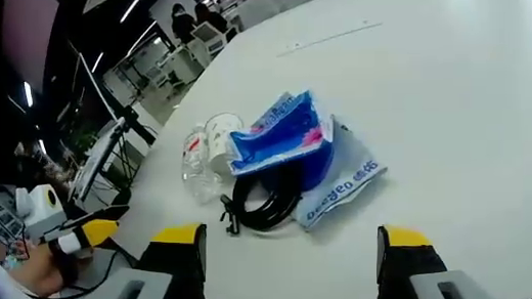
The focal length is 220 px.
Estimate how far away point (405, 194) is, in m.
0.183
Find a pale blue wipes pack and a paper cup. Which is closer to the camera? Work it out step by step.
Pale blue wipes pack: at (355, 166), depth ≈ 22.3 cm
Paper cup: at (223, 124), depth ≈ 32.2 cm
Depths: 22.3 < 32.2
Closer: pale blue wipes pack
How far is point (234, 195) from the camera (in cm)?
27.3
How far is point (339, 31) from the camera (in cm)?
51.3
